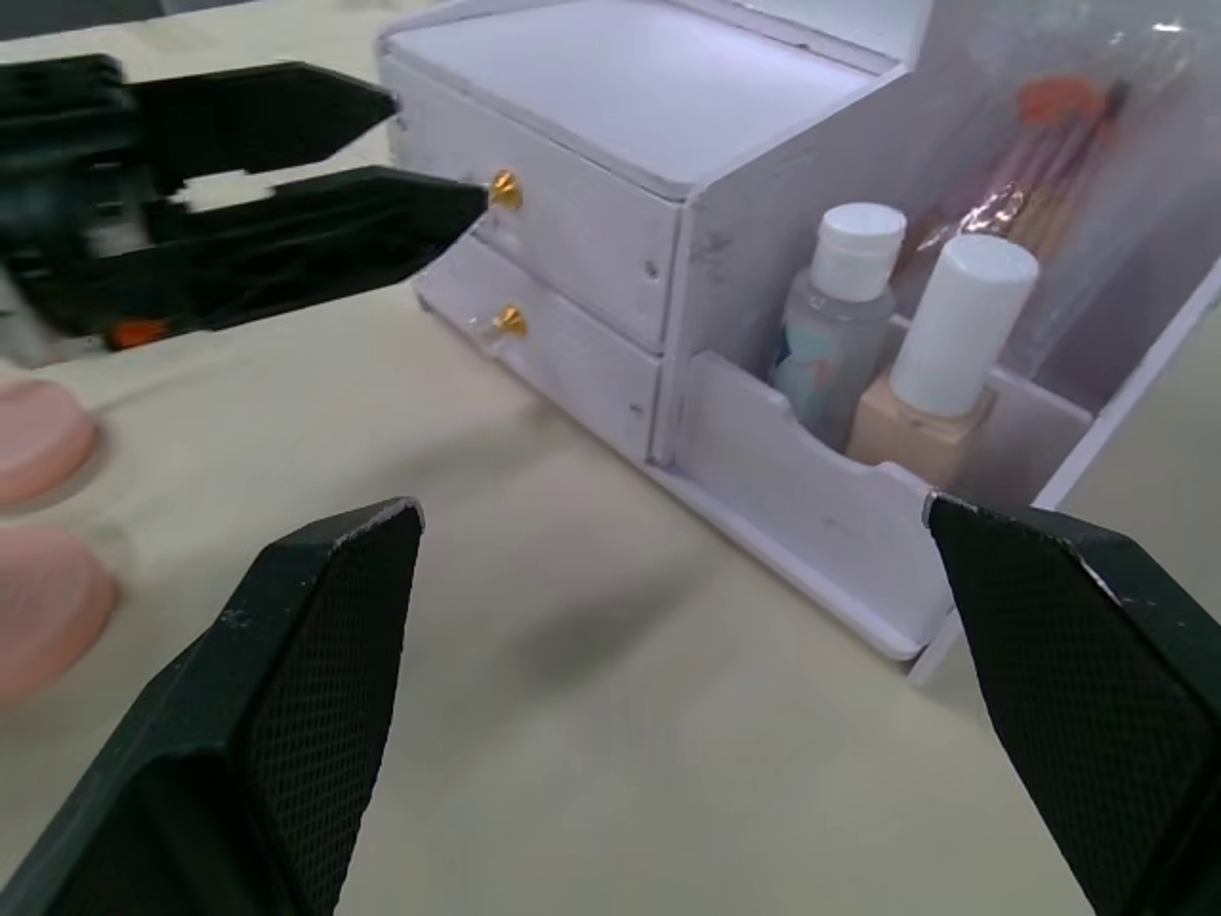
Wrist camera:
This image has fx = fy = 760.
Operator: If the round pink sponge were pushed sideways until it fit snugly against the bottle at (x=842, y=300), which way would it travel in the photo, right or left?
Robot: Right.
Operator: In a left-right flipped copy of this picture, which side would the round pink sponge be on relative to the bottle at (x=842, y=300), left or right?
Robot: Right.
